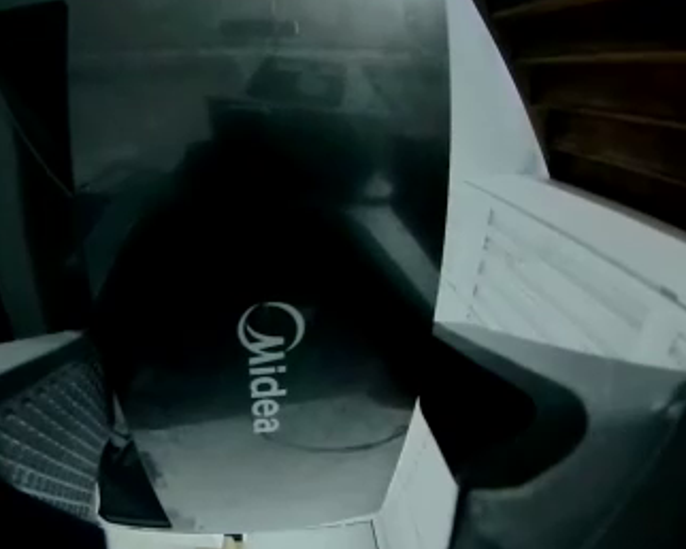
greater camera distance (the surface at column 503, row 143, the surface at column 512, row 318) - The surface at column 512, row 318
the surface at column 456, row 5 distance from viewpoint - 1.28 metres
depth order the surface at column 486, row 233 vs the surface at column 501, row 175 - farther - The surface at column 486, row 233
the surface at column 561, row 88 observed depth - 1.39 metres
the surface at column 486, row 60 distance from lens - 1.49 metres
